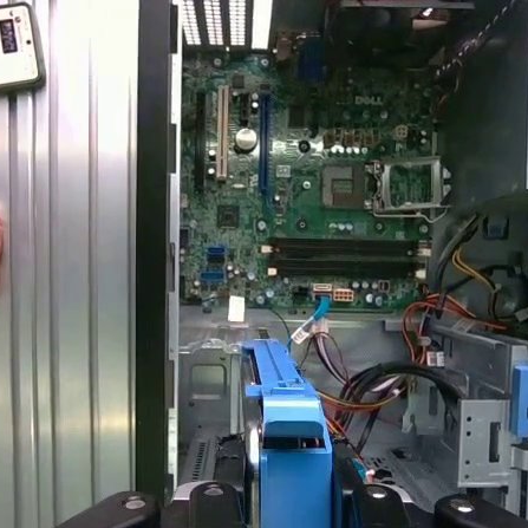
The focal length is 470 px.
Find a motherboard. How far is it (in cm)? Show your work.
Pixel: (292, 152)
Edges: (309, 308), (312, 73)
Size in the image = sqrt((312 - 309)^2 + (308 - 73)^2) = 235 px
True size: about 22.7 cm
Depth = focal length * true size / size in the image = 470 * 22.7 / 235 = 45.4 cm
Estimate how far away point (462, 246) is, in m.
0.44
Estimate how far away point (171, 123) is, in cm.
29.8
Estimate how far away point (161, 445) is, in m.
0.30
